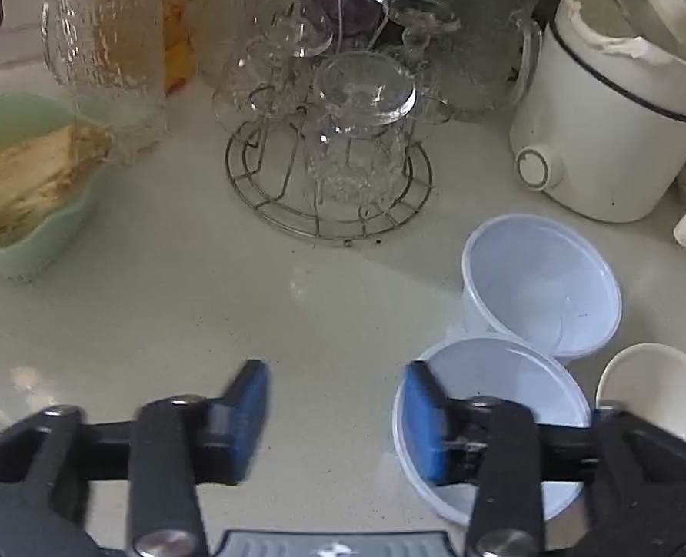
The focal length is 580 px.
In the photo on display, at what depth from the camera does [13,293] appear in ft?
1.176

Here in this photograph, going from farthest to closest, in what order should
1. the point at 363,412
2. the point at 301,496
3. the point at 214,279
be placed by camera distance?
the point at 214,279 → the point at 363,412 → the point at 301,496

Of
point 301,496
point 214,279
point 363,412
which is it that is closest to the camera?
point 301,496

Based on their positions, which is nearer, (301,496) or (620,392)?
(301,496)

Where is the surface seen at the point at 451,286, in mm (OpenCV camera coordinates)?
(80, 7, 423)

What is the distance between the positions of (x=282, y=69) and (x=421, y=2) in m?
0.130

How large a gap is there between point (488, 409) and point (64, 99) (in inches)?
20.47

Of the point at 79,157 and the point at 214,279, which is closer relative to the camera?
the point at 79,157

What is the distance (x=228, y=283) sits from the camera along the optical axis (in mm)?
395

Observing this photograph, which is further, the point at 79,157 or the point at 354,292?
the point at 354,292

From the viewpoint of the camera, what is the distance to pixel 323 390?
14.07 inches

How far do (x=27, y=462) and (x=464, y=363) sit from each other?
0.285 m

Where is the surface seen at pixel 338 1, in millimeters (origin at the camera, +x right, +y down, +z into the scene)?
(-3, -204, 392)

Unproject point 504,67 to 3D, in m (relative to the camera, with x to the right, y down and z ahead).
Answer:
(0.149, -0.192, 0.492)

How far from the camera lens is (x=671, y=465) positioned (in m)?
0.080

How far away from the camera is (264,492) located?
0.312m

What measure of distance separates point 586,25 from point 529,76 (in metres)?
0.082

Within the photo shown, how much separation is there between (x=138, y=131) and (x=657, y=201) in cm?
46.5

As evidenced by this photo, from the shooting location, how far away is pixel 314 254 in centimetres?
42.2

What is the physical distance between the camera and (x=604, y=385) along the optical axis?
0.333 m

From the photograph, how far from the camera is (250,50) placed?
15.99 inches

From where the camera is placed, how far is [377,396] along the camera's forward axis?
36.1 cm

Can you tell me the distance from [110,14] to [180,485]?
16.15 inches
